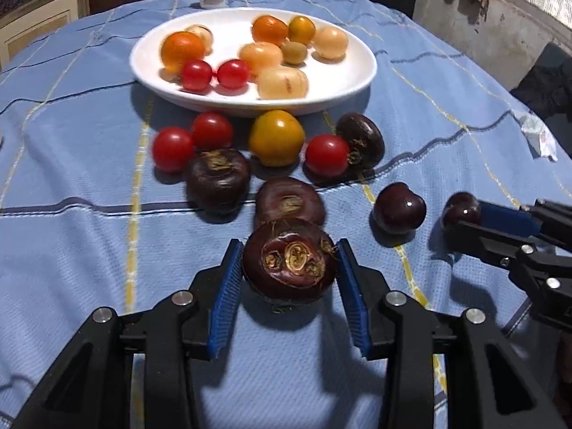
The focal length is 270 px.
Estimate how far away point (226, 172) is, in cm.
15.9
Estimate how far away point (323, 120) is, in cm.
23.4
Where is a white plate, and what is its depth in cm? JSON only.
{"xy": [332, 82], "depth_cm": 26.7}
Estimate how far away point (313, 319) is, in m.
0.13
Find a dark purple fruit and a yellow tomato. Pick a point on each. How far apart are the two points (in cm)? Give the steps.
Dark purple fruit: at (399, 210), depth ≈ 14.9 cm
Yellow tomato: at (275, 142), depth ≈ 17.2 cm
Offset in the image plane ≈ 8.3 cm
Depth offset = 17.2 − 14.9 = 2.3 cm
Total distance = √(offset in the image plane² + depth offset²) = √(8.3² + 2.3²) = 8.6 cm
